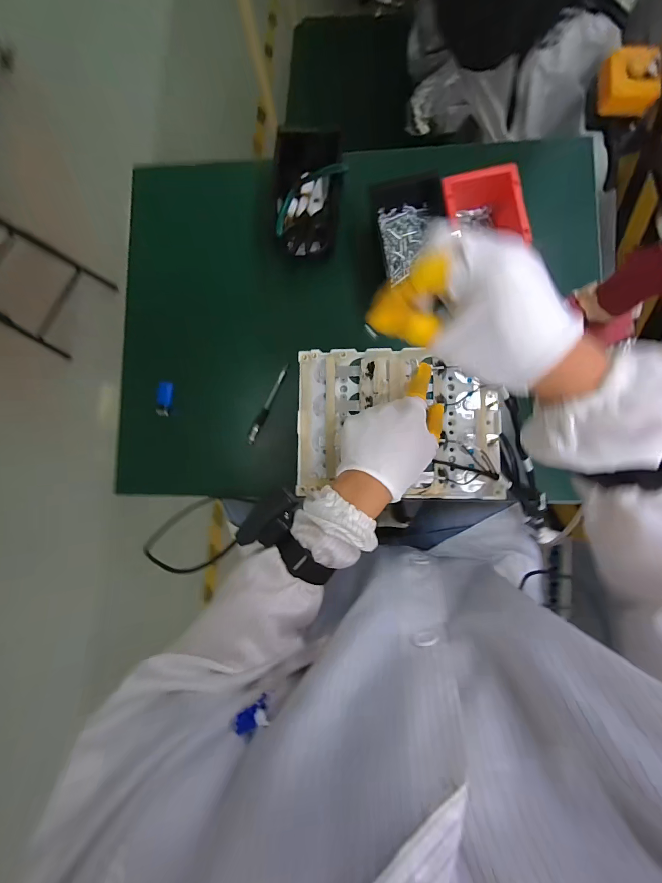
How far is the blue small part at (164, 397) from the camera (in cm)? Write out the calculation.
Edges: (165, 381), (164, 416)
Physical span ≈ 5.8 cm
Apparent span = √((165 − 164)² + (416 − 381)²) = 35 px
Focal length ≈ 350 px
Distance from the camera = focal length × physical span ÷ apparent span = 350 × 5.8 ÷ 35 = 58.0 cm
